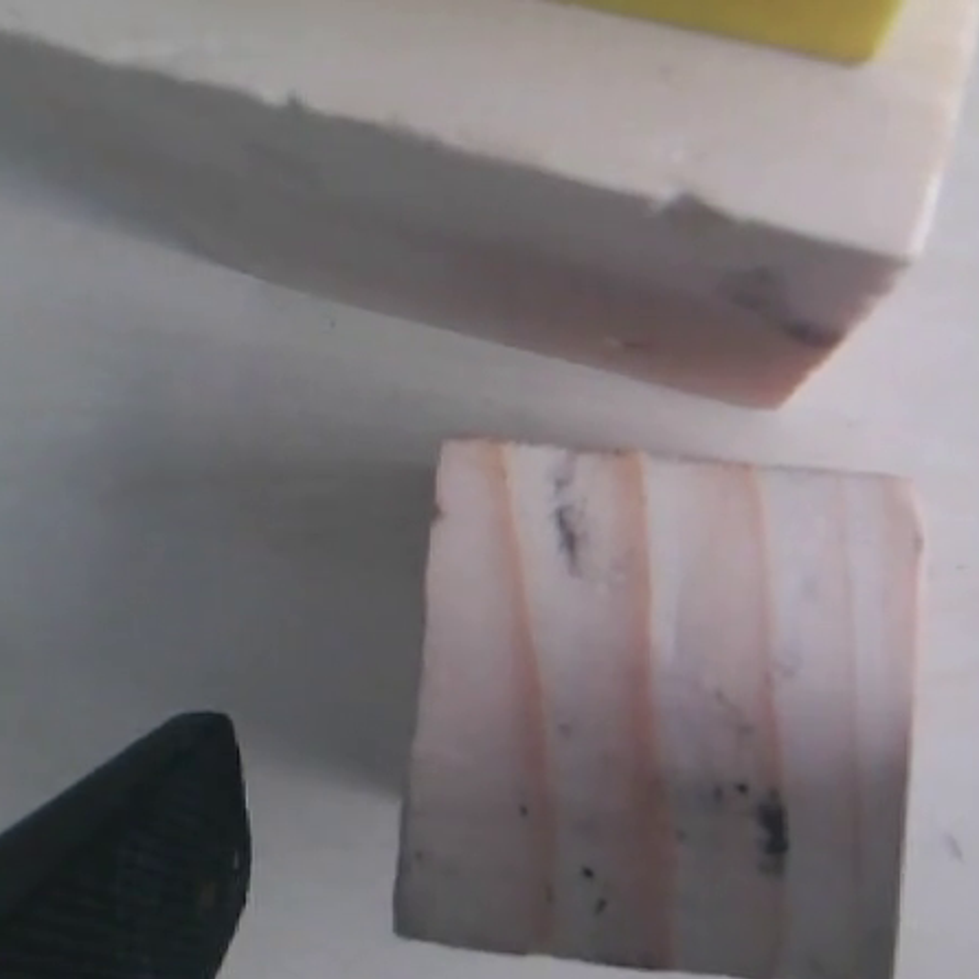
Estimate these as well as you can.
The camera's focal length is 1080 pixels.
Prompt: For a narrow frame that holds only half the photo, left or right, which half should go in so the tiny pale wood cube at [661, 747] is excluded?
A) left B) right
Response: A

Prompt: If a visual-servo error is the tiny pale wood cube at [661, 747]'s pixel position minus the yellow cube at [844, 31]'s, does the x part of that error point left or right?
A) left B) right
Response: A

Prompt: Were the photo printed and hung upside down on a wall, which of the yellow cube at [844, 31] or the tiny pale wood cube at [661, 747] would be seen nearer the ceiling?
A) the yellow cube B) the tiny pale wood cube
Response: B

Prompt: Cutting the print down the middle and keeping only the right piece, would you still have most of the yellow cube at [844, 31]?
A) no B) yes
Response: B

